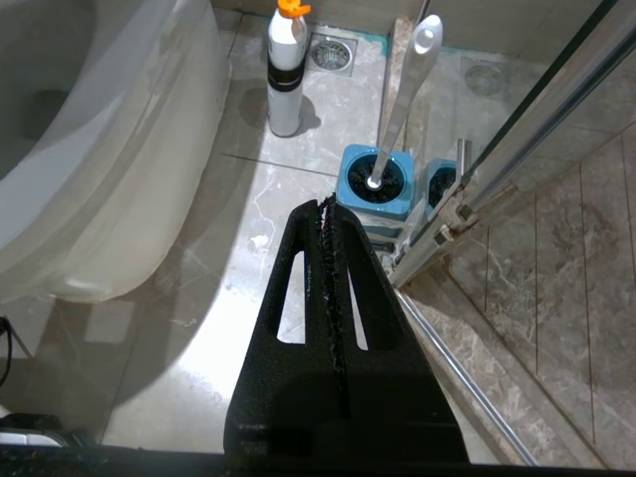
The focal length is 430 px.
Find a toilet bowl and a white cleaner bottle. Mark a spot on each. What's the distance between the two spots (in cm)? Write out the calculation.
Toilet bowl: at (35, 108), depth ≈ 57.7 cm
White cleaner bottle: at (286, 31), depth ≈ 60.1 cm
Offset across the image ≈ 36.0 cm
Depth offset = 60.1 − 57.7 = 2.4 cm
Total distance = √(offset across the image² + depth offset²) = √(36.0² + 2.4²) = 36.1 cm
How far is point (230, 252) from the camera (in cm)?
73.6
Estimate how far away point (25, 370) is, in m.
0.67
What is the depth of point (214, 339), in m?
0.69
